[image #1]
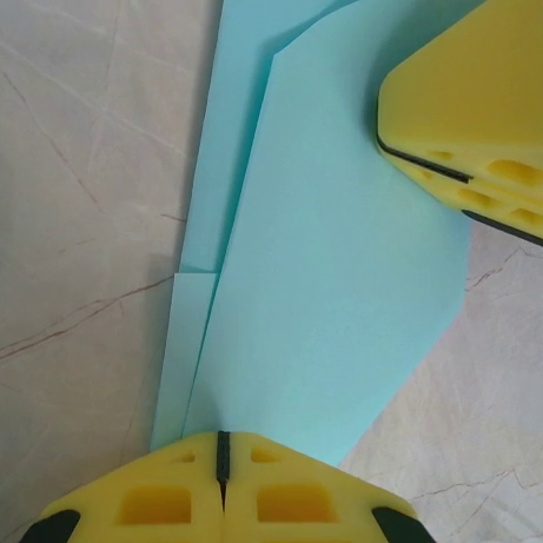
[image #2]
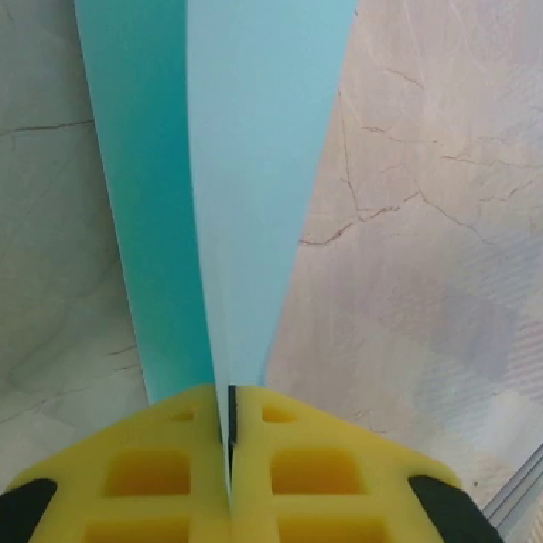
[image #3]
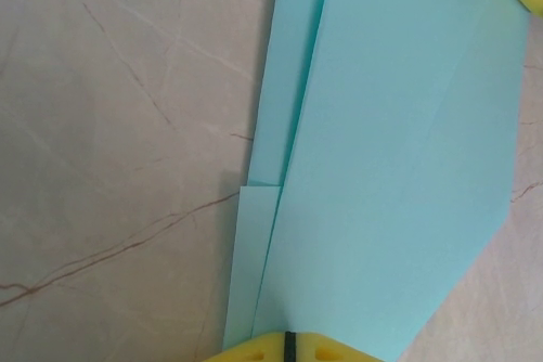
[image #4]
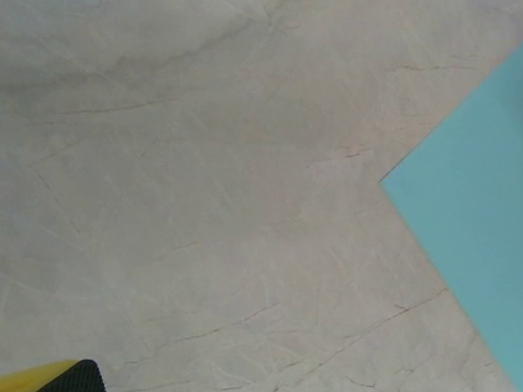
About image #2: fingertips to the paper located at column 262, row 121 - right by 7 mm, up by 36 mm, forward by 50 mm
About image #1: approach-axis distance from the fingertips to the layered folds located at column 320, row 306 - 23 mm
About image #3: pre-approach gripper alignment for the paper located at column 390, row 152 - right by 25 mm, up by 37 mm
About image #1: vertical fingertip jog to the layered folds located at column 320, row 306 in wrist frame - up by 22 mm
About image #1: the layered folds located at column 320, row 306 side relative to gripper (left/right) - right
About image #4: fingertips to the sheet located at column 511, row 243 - 225 mm
